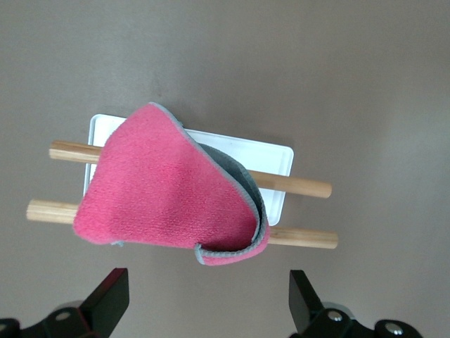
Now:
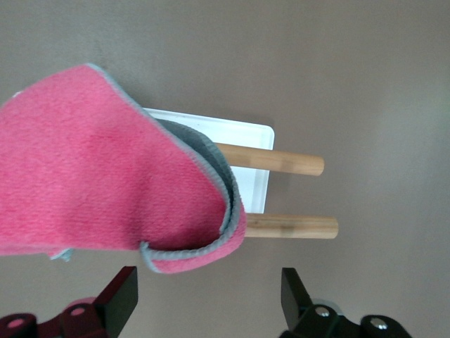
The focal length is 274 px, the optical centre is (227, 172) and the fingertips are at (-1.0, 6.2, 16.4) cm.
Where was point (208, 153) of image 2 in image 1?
[244, 179]
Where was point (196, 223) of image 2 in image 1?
[234, 233]
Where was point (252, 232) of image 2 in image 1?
[273, 240]
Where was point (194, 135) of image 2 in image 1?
[233, 165]
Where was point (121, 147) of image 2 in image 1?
[185, 175]
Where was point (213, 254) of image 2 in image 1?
[245, 255]
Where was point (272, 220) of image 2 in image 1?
[288, 233]
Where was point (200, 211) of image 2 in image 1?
[237, 224]
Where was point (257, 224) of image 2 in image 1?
[277, 235]
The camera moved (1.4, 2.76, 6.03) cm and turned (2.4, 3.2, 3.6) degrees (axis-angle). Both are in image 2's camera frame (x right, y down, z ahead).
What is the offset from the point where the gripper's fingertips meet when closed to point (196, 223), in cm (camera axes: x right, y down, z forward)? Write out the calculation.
Match in image 1: (234, 233)
Lens distortion: small
Without the rotation = (234, 233) rotated by (-2.4, -3.2, -3.6) degrees = (223, 245)
Parallax in x = 223 - 196 = 27 px
Pixels from centre = 223 - 227 = -4 px
Depth = (focal length * move right - pixels from centre * move ahead) / parallax = (274 * 1.4 - (-4) * 6.03) / 27 = (383.6 - (-24.12)) / 27 = 407.72 / 27 = 15.1 cm
Right of the camera = (x - centre x) * depth / focal length = (196 - 227) * 15.1 / 274 = -1.7 cm
Down from the camera = (y - centre y) * depth / focal length = (223 - 172) * 15.1 / 274 = 2.8 cm
Offset = (right, down, depth) - fingertips = (-1.7, 2.8, 15.1) - (-1.0, 6.2, 16.4) = (-0.7, -3.4, -1.3) cm
Between the fingers? no
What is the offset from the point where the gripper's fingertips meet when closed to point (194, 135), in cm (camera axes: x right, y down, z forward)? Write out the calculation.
Match in image 1: (233, 165)
Lens distortion: small
Without the rotation = (233, 165) rotated by (-2.4, -3.2, -3.6) degrees = (218, 177)
Parallax in y = 177 - 135 = 42 px
Pixels from centre = 177 - 172 = 5 px
Depth = (focal length * move down - pixels from centre * move ahead) / parallax = (274 * 2.76 - 5 * 6.03) / 42 = (756.24 - 30.15) / 42 = 726.09 / 42 = 17.3 cm
Right of the camera = (x - centre x) * depth / focal length = (194 - 227) * 17.3 / 274 = -2.1 cm
Down from the camera = (y - centre y) * depth / focal length = (135 - 172) * 17.3 / 274 = -2.3 cm
Offset = (right, down, depth) - fingertips = (-2.1, -2.3, 17.3) - (-1.0, 6.2, 16.4) = (-1.1, -8.5, 0.9) cm
Between the fingers? no
